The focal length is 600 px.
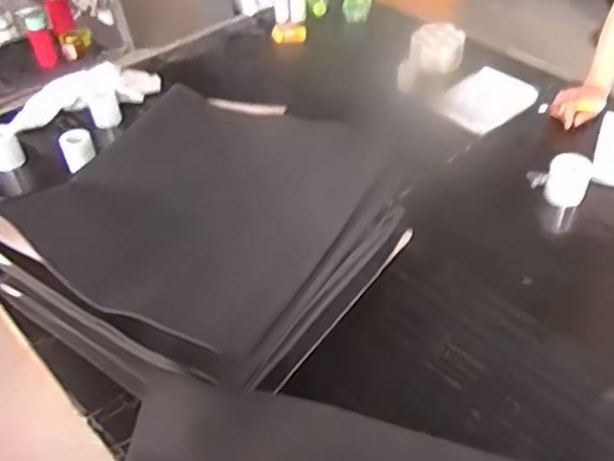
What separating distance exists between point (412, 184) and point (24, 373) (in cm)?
131.8

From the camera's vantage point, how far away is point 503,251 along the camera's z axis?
995 millimetres

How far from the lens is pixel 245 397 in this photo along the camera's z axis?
2.256 feet

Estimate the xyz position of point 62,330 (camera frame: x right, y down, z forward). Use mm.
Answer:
(-347, 142, 860)

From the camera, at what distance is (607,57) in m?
1.260

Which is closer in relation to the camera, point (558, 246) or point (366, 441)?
point (366, 441)

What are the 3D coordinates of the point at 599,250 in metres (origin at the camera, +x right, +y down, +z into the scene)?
(0.501, 0.034, 1.004)

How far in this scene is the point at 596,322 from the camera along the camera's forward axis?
863mm

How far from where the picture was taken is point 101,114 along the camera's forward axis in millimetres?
1297

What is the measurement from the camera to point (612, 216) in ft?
3.509

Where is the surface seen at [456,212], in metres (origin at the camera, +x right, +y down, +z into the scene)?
(0.263, -0.032, 1.045)

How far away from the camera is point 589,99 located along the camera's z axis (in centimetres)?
121.4

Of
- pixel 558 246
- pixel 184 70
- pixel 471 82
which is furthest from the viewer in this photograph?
pixel 184 70

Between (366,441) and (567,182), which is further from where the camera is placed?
(567,182)

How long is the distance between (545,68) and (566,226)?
0.465 meters

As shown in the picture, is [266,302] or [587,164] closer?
[266,302]

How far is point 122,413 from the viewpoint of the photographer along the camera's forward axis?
789mm

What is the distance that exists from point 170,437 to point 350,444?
209 millimetres

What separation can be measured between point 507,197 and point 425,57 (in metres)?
0.418

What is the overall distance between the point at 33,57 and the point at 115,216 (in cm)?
171.3

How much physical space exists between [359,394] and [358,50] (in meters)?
1.131

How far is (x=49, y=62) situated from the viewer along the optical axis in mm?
2491

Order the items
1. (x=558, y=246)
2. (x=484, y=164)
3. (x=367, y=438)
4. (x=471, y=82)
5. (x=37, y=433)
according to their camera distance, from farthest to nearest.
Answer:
(x=37, y=433) > (x=471, y=82) > (x=484, y=164) > (x=558, y=246) > (x=367, y=438)
